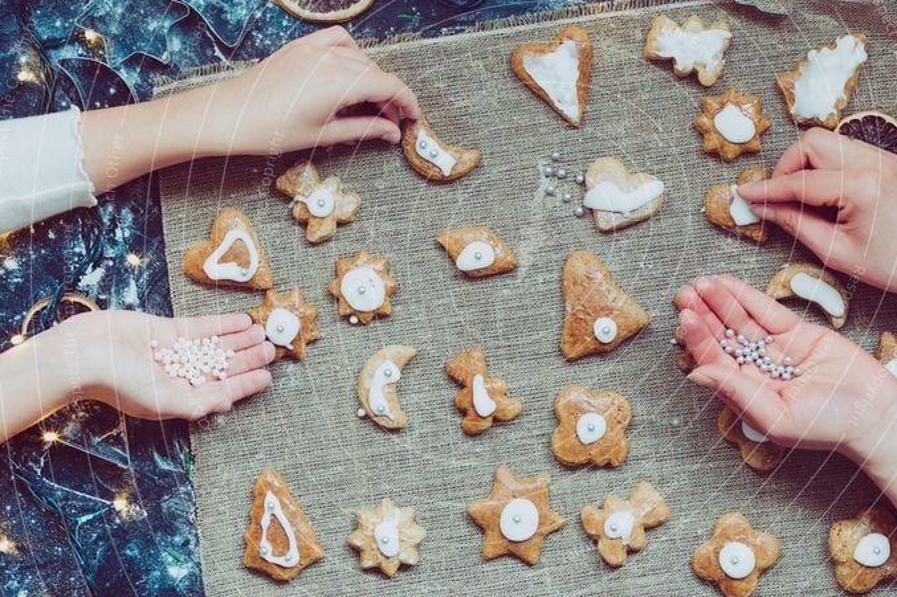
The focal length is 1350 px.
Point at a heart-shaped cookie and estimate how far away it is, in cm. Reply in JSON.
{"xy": [558, 72], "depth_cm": 82.5}
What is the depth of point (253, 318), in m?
0.824
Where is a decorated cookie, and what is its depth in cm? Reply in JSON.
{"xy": [278, 531], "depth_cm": 81.7}
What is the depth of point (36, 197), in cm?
81.9
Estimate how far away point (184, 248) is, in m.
0.832
